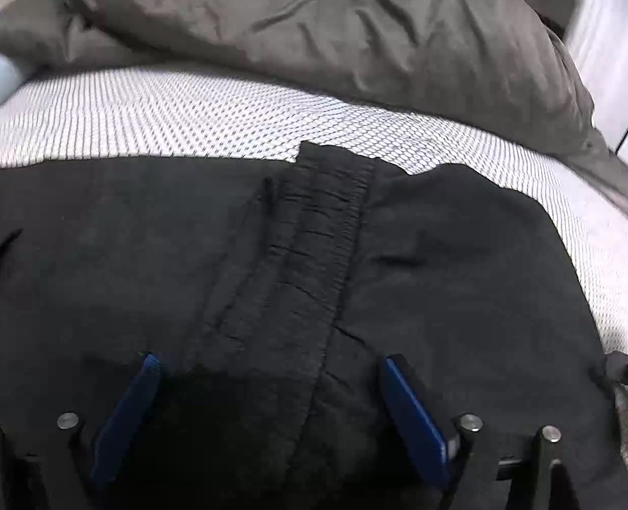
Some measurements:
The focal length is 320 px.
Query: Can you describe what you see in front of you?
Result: A black garment with a gathered band lies on a pale textured surface, with a grey padded cover heaped behind it and my gripper's fingers in the foreground.
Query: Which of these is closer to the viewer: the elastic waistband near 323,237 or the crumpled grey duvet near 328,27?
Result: The elastic waistband.
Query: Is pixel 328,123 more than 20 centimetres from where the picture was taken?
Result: Yes.
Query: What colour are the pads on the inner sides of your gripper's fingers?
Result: Blue
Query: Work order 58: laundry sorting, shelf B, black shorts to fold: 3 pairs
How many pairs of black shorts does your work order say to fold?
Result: 3 pairs
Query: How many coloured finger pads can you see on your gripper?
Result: I can see two coloured finger pads.
